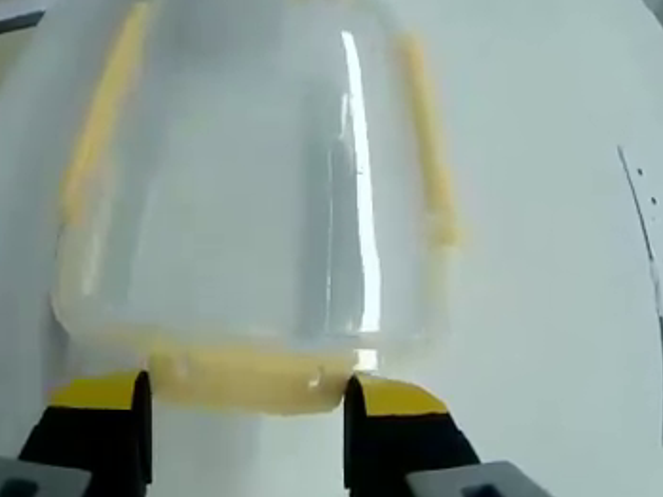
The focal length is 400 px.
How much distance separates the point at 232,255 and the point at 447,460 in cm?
16.8

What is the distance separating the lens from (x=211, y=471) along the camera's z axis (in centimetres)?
16.8

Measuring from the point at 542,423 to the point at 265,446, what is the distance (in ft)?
0.57

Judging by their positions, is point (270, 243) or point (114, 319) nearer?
point (114, 319)

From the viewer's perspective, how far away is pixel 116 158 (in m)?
0.21

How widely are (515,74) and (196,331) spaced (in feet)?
1.17

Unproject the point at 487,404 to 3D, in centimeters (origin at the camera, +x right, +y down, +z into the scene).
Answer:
(9.6, 9.3, 21.4)

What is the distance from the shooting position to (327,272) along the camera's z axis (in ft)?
0.75

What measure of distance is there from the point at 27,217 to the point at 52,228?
0.067 feet

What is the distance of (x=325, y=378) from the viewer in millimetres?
122

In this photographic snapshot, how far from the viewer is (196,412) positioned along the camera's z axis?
177 mm

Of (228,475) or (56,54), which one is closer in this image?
(228,475)

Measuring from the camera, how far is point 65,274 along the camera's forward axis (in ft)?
0.59

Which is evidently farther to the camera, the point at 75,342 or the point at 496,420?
the point at 496,420

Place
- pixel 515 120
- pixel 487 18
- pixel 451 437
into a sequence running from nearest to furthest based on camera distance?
pixel 451 437, pixel 515 120, pixel 487 18

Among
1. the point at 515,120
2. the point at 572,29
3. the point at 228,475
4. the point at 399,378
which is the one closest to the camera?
the point at 228,475

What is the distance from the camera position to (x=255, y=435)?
180 millimetres

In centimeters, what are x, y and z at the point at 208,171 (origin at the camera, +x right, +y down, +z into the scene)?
(-7.3, -4.5, 22.7)

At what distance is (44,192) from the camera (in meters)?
0.19

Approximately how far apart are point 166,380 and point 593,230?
328 millimetres

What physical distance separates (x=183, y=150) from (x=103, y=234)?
0.07 m

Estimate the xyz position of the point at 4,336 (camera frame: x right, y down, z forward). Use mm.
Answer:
(-170, 54, 159)

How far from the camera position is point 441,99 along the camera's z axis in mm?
293
